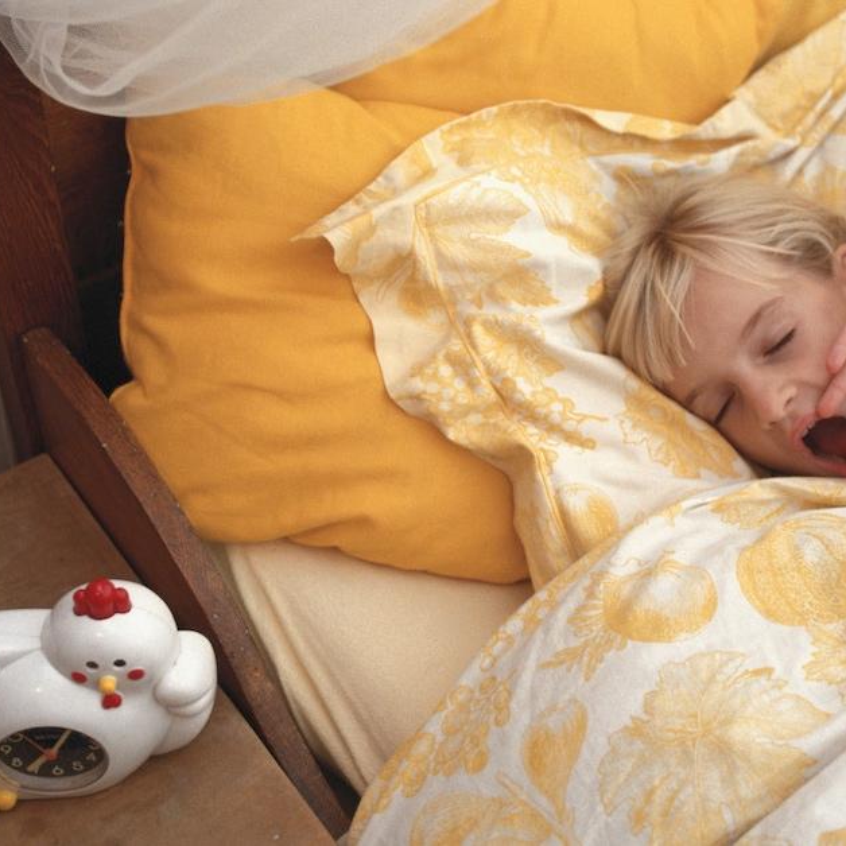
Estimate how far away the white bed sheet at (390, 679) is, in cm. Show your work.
Edges: (236, 591), (530, 591)
Real size ≈ 23.5 cm
Size in the image = 530 − 236 = 294 px
Focal length ≈ 1300 px
Depth = focal length × real size / size in the image = 1300 × 23.5 / 294 = 103.9 cm
